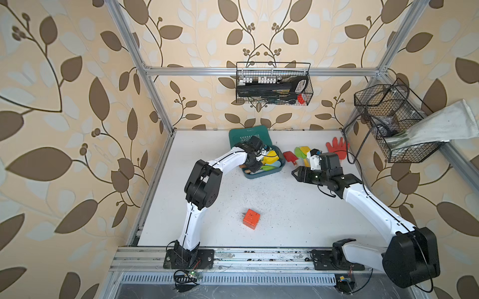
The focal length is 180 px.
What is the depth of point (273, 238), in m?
0.813
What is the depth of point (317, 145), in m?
1.147
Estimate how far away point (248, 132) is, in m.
1.158
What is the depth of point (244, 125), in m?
1.244
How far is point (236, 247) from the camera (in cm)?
79.3
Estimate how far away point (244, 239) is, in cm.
81.2
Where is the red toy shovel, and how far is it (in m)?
(289, 155), 1.095 m
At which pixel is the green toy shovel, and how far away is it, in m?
(297, 150), 1.121 m
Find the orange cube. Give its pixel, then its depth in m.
(251, 219), 0.809 m
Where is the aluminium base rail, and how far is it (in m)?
(267, 260), 0.765 m
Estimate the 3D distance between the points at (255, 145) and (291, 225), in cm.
40.7
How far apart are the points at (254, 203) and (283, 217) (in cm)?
15.0
